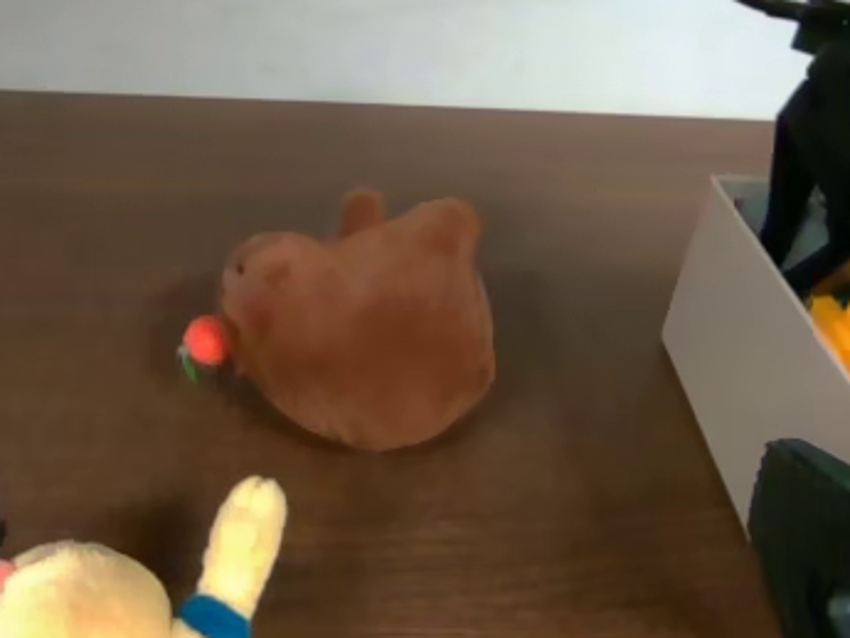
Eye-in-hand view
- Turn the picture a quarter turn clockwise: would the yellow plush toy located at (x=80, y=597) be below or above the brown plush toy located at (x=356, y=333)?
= above
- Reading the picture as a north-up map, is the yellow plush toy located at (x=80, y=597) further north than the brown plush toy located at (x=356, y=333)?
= no
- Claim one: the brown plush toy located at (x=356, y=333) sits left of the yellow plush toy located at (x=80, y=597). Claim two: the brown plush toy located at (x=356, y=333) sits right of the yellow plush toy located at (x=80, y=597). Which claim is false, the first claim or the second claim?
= the first claim
